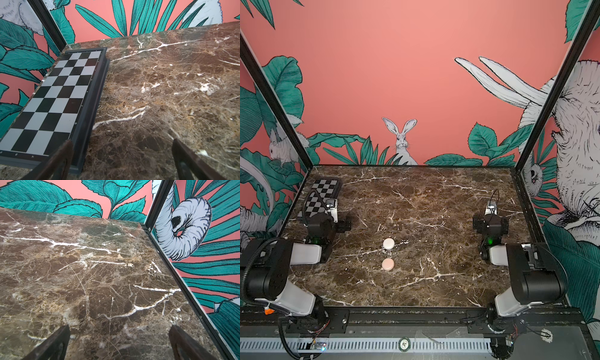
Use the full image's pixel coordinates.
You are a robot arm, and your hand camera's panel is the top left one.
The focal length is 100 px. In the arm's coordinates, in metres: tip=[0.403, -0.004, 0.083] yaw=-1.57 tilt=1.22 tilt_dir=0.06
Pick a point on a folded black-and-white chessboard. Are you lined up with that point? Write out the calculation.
Folded black-and-white chessboard: pixel (50, 101)
Where the gripper would land, going straight down: (128, 159)
Error right in the picture ≈ -0.135 m
Error up in the picture ≈ 0.083 m
Picture right, in the arm's axes = (cos(yaw), sin(yaw)) = (cos(-1.57), sin(-1.57)) = (0.001, -1.000)
Picture up, in the arm's axes = (-sin(yaw), cos(yaw)) = (1.000, 0.001)
Move = error right · picture right + error up · picture up = -0.135 · (0.001, -1.000) + 0.083 · (1.000, 0.001) = (0.083, 0.135) m
Target = tip + move = (0.403, -0.004) + (0.083, 0.135) = (0.486, 0.131) m
Length of the move = √(0.083² + 0.135²) = 0.158 m
Lined up (within 0.02 m)? 0.158 ≥ 0.02, so no
